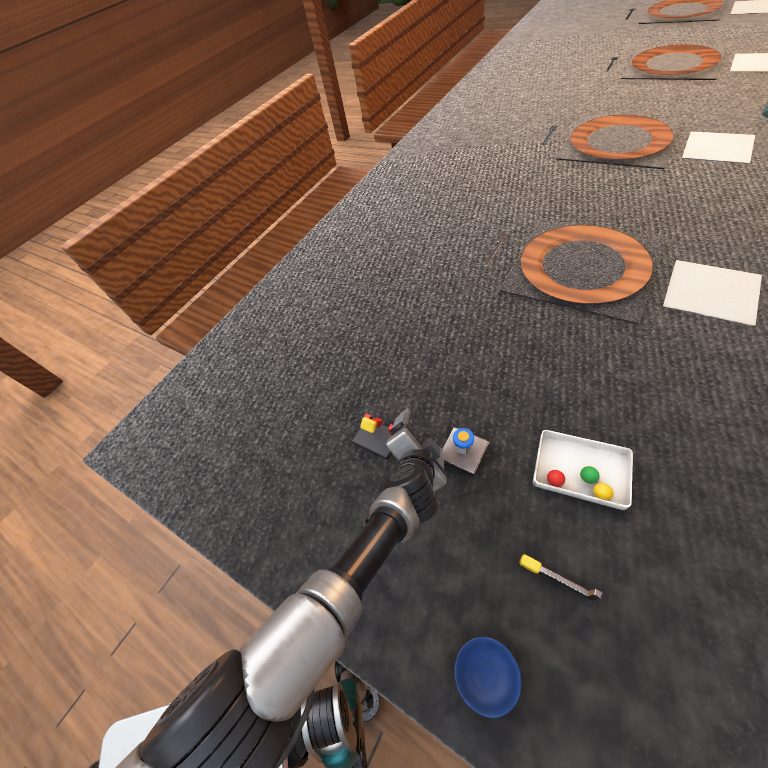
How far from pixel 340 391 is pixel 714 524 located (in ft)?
2.786

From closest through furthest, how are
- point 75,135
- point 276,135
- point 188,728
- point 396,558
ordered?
point 188,728 → point 396,558 → point 276,135 → point 75,135

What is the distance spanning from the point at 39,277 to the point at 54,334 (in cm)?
89.8

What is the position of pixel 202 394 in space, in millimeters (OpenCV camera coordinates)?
(-533, 31, 1134)

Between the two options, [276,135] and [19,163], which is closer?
[276,135]

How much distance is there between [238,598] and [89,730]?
0.607 meters

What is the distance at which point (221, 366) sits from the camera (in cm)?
118.7

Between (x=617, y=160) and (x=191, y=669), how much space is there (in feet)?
8.013

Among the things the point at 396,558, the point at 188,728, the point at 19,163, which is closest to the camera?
the point at 188,728

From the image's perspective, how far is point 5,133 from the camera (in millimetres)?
3248

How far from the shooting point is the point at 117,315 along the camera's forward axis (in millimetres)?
2696

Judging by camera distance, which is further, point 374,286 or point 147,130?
point 147,130

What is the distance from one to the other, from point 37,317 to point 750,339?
12.991 feet

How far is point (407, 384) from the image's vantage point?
1032 mm

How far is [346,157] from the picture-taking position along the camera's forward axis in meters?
3.491

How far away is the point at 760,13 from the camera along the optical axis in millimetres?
2000

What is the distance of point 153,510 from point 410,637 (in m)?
0.674

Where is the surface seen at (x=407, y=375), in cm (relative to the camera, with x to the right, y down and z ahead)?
(6.4, -2.3, 105.0)

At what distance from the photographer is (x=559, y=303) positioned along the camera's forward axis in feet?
3.594

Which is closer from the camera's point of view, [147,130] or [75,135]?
[75,135]

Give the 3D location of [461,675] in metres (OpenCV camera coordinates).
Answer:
(0.130, 0.491, 0.649)

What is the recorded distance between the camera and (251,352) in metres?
1.200

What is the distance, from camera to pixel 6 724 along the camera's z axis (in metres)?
1.391
